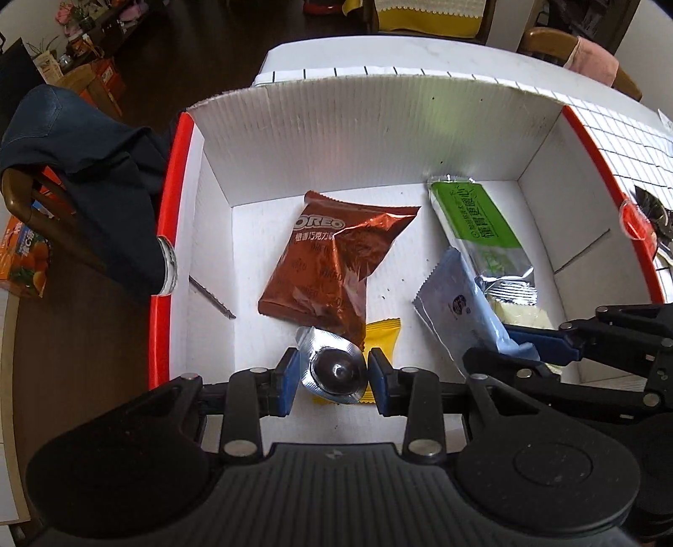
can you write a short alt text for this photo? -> a black robotic gripper reaches over an open cardboard box with a few snack packets inside.
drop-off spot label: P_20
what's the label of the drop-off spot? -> it's P_20
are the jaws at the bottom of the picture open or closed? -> the jaws are open, with a gap between the two tips.
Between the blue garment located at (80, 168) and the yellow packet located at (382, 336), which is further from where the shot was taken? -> blue garment
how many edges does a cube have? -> a cube has 12 edges.
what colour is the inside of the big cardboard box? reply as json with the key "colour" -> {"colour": "white"}
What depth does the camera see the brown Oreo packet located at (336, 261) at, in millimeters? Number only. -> 172
